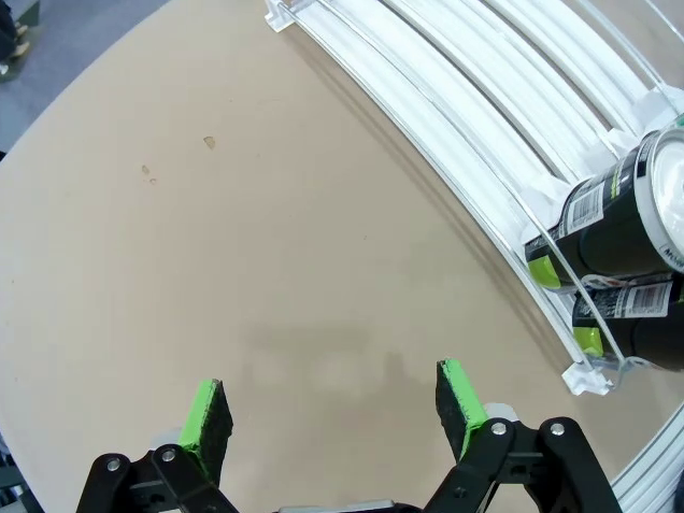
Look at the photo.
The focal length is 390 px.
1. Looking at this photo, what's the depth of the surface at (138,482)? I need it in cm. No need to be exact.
9 cm
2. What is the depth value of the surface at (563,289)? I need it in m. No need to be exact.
0.20 m
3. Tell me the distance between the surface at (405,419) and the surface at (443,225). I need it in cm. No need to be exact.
13 cm
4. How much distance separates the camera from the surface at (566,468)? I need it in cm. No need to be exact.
8 cm
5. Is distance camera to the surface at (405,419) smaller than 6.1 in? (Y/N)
N
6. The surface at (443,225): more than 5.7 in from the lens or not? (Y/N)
Y
